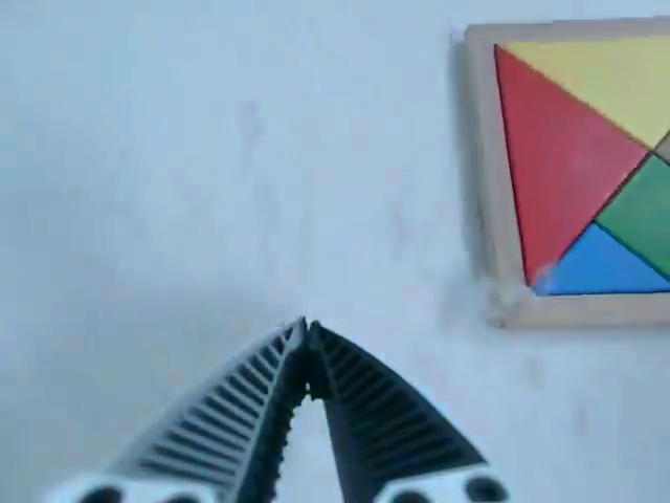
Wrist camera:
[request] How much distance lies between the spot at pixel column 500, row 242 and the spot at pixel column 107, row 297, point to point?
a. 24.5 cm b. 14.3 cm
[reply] b
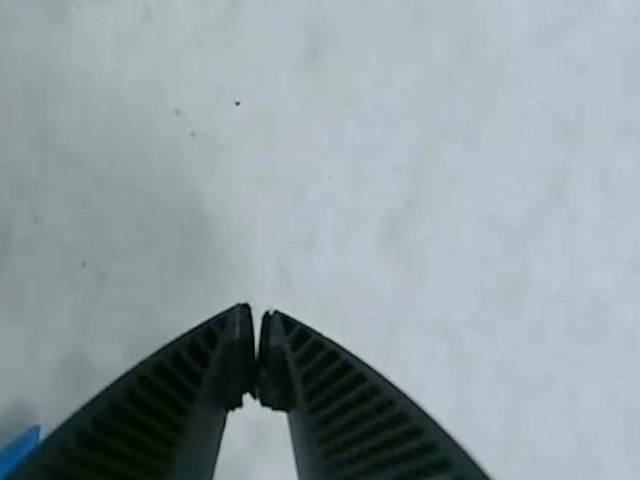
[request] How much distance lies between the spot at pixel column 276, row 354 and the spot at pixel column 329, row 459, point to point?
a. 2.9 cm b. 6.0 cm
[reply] a
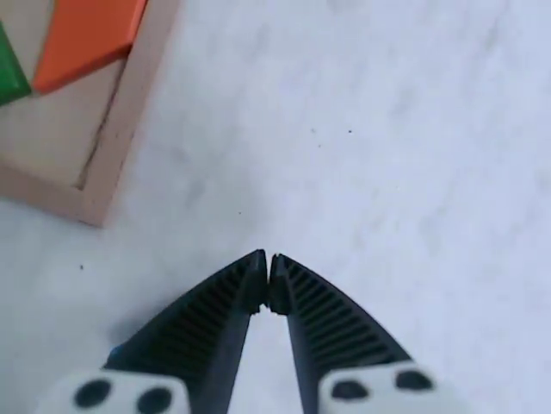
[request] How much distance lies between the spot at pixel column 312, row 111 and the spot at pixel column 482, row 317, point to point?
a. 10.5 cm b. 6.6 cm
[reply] a
